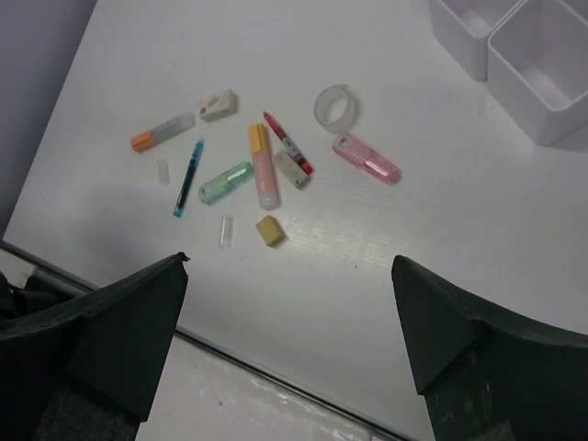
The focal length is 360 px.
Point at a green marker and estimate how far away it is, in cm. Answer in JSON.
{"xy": [227, 182], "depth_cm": 47.3}
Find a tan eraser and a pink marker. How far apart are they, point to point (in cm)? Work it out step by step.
Tan eraser: at (268, 231), depth ~ 43.0 cm
Pink marker: at (367, 159), depth ~ 40.0 cm
Gap in the image plane ~ 13.8 cm
Depth gap = 43.0 - 40.0 = 3.0 cm
Distance = sqrt(gap in the image plane**2 + depth gap**2) = sqrt(13.8**2 + 3.0**2) = 14.1 cm
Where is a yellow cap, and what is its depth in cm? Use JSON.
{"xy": [258, 140], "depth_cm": 46.2}
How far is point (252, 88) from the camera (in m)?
0.51
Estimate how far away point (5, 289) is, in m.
0.47
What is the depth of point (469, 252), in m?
0.34
